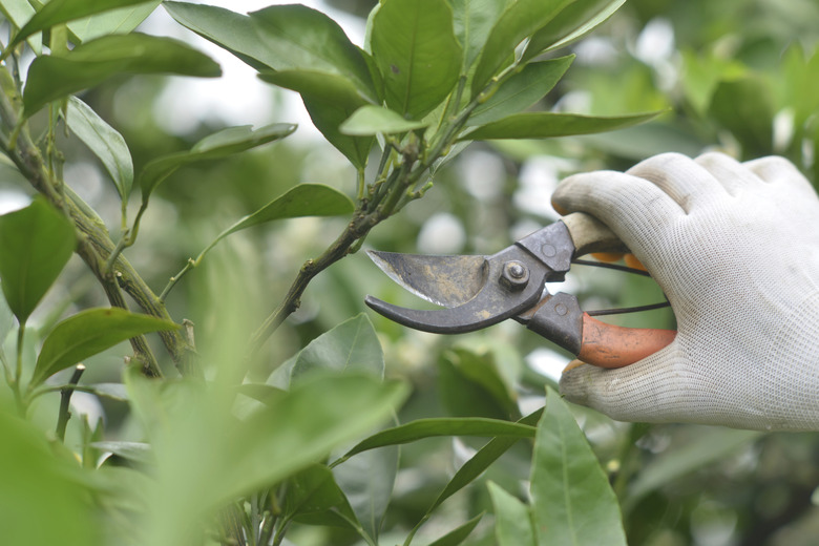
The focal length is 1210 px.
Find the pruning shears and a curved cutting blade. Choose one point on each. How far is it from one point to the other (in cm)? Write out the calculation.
Pruning shears: pixel (519, 292), depth ≈ 56.0 cm
Curved cutting blade: pixel (478, 305), depth ≈ 55.1 cm
Gap in the image plane ≈ 2.0 cm
Depth gap = 56.0 - 55.1 = 0.9 cm
Distance = √(gap in the image plane² + depth gap²) = √(2.0² + 0.9²) = 2.2 cm
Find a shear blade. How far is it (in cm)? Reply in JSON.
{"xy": [435, 275], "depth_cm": 56.3}
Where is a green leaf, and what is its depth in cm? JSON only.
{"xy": [553, 125], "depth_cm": 48.2}
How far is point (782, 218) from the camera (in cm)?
58.7
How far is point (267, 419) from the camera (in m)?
0.383
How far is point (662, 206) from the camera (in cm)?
57.6
